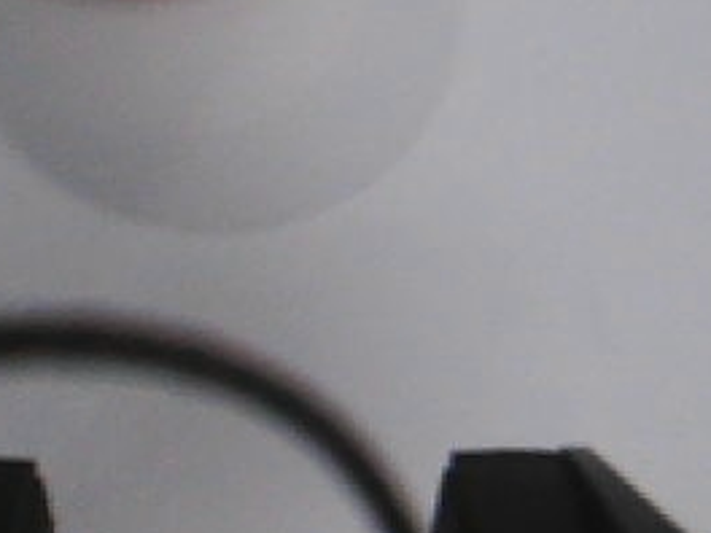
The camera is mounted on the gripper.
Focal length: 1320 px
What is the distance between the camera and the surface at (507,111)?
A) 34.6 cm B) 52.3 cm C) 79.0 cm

A

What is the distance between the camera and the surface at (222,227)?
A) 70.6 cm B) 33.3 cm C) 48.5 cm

B

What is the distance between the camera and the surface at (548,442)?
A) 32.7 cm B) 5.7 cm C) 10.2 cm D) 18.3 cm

A

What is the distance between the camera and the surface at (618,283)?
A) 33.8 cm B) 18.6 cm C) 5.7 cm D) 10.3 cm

A

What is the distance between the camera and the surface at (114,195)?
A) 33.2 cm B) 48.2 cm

A

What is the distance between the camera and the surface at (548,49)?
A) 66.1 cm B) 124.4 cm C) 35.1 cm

C

